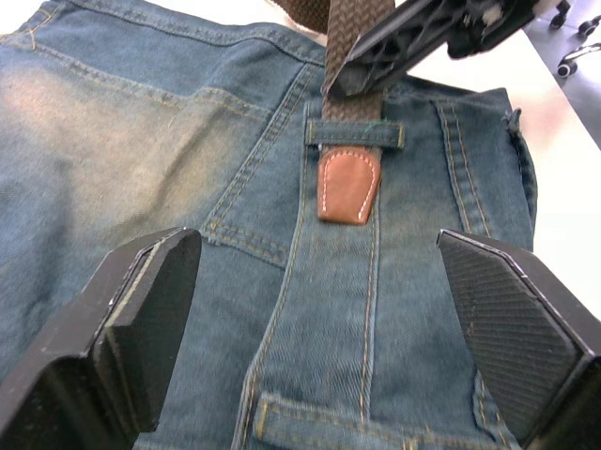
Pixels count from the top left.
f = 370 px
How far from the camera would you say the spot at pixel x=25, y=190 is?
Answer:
19.0 centimeters.
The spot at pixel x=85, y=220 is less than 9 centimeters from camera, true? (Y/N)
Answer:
N.
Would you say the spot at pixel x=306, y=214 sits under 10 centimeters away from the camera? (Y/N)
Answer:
N.
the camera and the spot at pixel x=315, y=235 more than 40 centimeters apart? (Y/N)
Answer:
N.
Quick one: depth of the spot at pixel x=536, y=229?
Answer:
21.6 centimeters.
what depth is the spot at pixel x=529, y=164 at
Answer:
22.6 centimeters.
